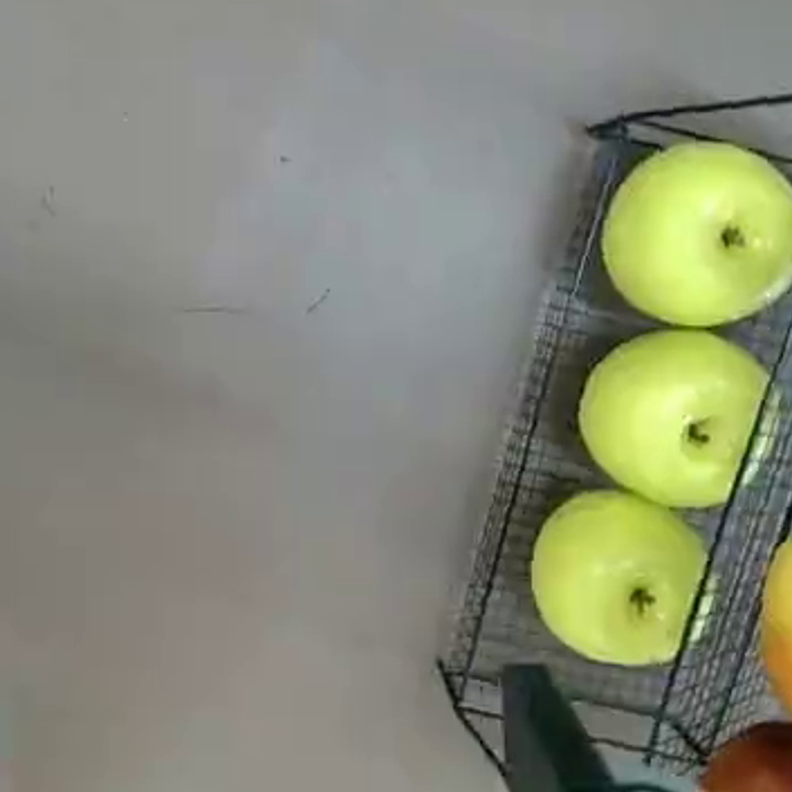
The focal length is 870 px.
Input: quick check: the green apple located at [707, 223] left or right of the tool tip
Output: Right
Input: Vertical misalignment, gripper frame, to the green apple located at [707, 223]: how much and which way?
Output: Up by 9.7 centimetres
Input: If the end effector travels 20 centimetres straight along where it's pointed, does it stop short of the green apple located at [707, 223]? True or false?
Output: True
